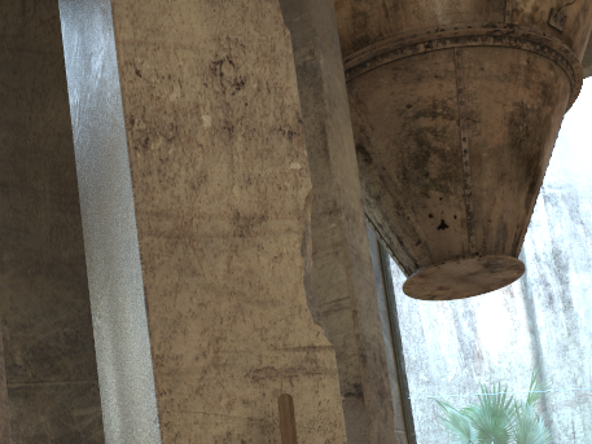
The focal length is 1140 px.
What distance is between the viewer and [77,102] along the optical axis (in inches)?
194

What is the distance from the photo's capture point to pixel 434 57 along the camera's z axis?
7.29m

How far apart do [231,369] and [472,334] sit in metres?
49.4

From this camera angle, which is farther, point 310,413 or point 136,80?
point 136,80

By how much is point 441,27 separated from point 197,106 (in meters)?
3.51

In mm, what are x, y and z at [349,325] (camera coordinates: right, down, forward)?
(255, 492, 5519)

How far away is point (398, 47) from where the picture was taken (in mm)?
7303

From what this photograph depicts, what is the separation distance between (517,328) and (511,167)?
45.8m

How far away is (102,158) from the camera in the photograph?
173 inches

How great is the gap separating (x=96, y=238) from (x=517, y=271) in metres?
3.80

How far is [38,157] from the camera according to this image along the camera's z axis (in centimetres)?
766

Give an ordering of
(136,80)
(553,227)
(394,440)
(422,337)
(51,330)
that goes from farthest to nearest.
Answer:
(553,227) > (422,337) > (51,330) > (394,440) > (136,80)

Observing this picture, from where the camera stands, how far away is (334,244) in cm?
568

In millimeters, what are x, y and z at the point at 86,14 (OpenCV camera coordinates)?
(-790, -758, 4622)

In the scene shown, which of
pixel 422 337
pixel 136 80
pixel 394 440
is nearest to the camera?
pixel 136 80

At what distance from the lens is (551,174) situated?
177ft

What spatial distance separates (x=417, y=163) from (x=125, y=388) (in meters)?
3.66

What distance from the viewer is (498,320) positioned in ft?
170

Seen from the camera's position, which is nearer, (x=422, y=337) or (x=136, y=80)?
(x=136, y=80)

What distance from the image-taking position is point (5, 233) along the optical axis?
738 cm

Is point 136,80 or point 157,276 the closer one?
point 157,276

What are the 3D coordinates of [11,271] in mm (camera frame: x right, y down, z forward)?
(-1780, 314, 7295)

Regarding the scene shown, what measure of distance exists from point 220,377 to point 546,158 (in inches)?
180
